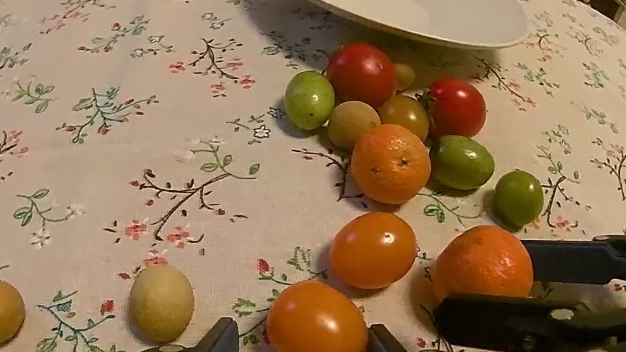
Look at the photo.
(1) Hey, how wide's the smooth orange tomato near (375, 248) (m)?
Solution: 0.034 metres
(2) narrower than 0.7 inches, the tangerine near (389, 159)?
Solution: no
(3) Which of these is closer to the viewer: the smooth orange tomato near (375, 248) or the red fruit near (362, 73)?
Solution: the smooth orange tomato
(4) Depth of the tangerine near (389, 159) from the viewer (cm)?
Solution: 19.0 centimetres
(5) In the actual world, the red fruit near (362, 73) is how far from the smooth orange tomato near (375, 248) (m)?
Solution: 0.107 metres
